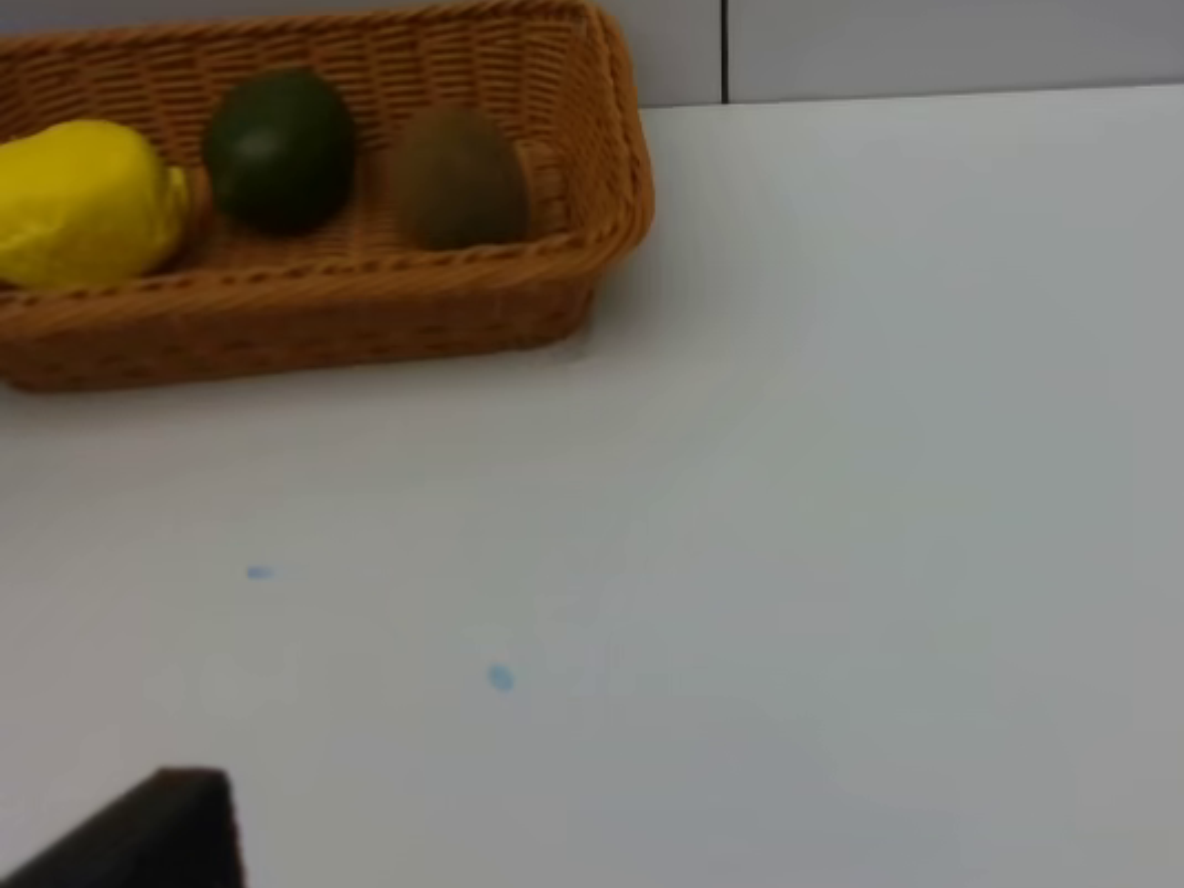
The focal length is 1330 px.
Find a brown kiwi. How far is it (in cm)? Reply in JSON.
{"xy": [454, 171], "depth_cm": 53.3}
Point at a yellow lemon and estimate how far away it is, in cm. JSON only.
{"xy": [91, 198], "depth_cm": 51.9}
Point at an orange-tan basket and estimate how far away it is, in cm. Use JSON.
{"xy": [337, 297], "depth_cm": 48.4}
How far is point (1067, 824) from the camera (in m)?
0.412
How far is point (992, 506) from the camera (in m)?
0.501
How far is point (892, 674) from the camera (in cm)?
44.9
